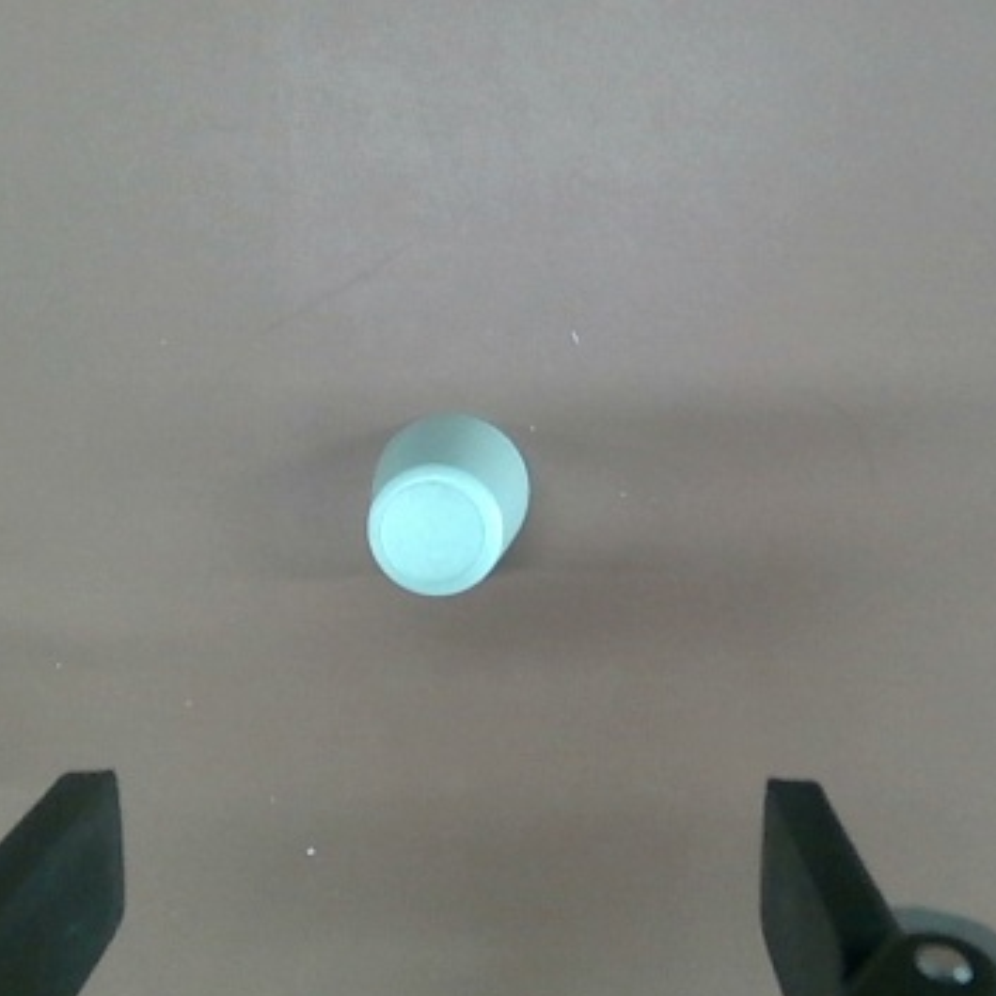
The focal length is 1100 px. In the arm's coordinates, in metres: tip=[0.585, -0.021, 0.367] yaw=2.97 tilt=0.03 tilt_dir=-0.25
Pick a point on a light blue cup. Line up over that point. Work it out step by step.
Light blue cup: at (452, 486)
Going straight down, the gripper lands at: (517, 447)
Gap right in the image ≈ -0.024 m
Gap up in the image ≈ -0.004 m
Image right, in the arm's axes = (cos(yaw), sin(yaw)) = (cos(2.97), sin(2.97)) = (-0.985, 0.171)
Image up, in the arm's axes = (-sin(yaw), cos(yaw)) = (-0.171, -0.985)
Move = gap right · image right + gap up · image up = -0.024 · (-0.985, 0.171) + (-0.004) · (-0.171, -0.985) = (0.024, 0.000) m
Target = tip + move = (0.585, -0.021) + (0.024, 0.000) = (0.609, -0.021) m
Distance to move = √(0.024² + 0.000²) = 0.024 m
Lined up already (within 0.02 m)? 0.024 ≥ 0.02, so no
